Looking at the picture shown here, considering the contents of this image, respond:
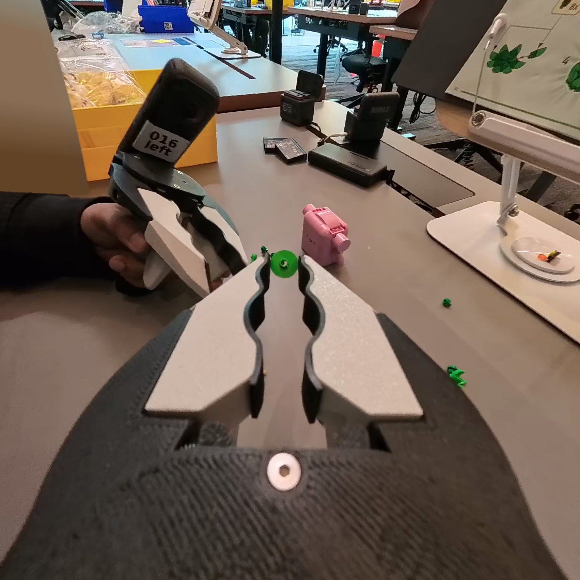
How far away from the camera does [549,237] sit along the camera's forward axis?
364 mm

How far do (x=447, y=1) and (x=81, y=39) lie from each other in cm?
56.7

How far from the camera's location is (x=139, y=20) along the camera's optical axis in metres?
1.38

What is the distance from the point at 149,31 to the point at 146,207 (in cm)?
198.7

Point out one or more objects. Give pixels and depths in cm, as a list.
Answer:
- instruction booklet [542, 43]: 22.6 cm
- pink brick assembly [325, 236]: 28.6 cm
- yellow bin [111, 125]: 37.5 cm

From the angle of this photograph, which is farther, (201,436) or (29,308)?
(29,308)

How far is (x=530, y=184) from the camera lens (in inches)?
75.48

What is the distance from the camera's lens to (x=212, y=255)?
233 millimetres

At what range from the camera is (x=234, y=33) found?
404.5 cm

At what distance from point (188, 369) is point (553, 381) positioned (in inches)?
11.94

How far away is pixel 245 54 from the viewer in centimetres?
102.2

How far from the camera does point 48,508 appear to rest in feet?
0.16

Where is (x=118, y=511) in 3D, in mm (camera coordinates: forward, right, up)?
(45, -28, -36)

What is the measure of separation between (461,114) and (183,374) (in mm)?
354

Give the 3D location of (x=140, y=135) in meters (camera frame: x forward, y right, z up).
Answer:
(0.224, -0.126, 0.130)

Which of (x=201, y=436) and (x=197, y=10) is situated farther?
(x=197, y=10)

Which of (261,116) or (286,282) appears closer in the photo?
(286,282)

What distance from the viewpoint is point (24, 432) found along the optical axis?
19.5cm
